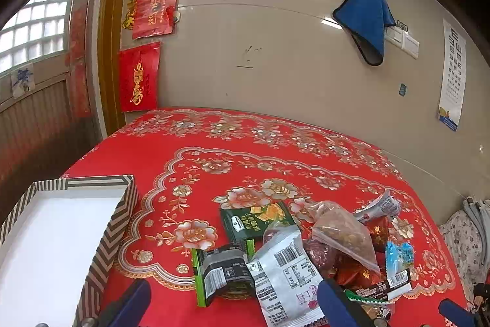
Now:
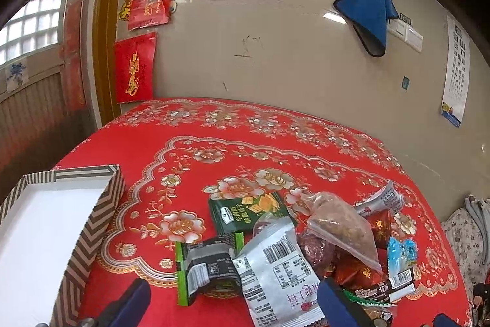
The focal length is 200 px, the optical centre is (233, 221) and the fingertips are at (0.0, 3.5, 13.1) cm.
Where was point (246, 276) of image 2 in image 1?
[259, 278]
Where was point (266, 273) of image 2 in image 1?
[277, 275]
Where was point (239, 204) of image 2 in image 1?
[248, 213]
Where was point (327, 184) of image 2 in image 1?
[328, 192]
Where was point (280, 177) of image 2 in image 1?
[284, 187]
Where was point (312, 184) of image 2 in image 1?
[314, 193]
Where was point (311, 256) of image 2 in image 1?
[316, 259]
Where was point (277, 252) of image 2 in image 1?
[287, 256]
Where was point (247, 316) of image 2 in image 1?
[260, 314]
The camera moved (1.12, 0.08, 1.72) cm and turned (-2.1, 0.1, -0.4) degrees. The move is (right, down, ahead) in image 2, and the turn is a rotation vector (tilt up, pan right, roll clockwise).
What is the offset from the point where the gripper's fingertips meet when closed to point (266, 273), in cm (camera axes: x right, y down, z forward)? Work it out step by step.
Same point in image 1: (277, 275)
Lens distortion: too large to triangulate
Depth ≈ 13.7 cm
Right of the camera = (x - centre x) × depth / focal length = (266 - 233) × 13.7 / 200 = 2.3 cm
Down from the camera = (y - centre y) × depth / focal length = (273 - 221) × 13.7 / 200 = 3.6 cm
Offset = (right, down, depth) - fingertips = (2.3, 3.6, 13.7) - (0.0, 3.5, 13.1) = (2.3, 0.1, 0.6) cm
If I closed now, would that point be between the fingertips? maybe
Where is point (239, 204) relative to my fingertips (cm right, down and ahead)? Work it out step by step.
Same point in image 1: (248, 213)
Lens distortion: small
With the camera's turn undone = (248, 213) rotated by (2.1, -0.1, 0.4) degrees = (248, 206)
Shift in x = 248 - 239 = 9 px, too small to triangulate
Depth ≈ 21.9 cm
Right of the camera = (x - centre x) × depth / focal length = (239 - 233) × 21.9 / 200 = 0.7 cm
Down from the camera = (y - centre y) × depth / focal length = (204 - 221) × 21.9 / 200 = -1.9 cm
Offset = (right, down, depth) - fingertips = (0.7, -1.9, 21.9) - (0.0, 3.5, 13.1) = (0.7, -5.4, 8.8) cm
If I closed now, would that point be between the fingertips? no
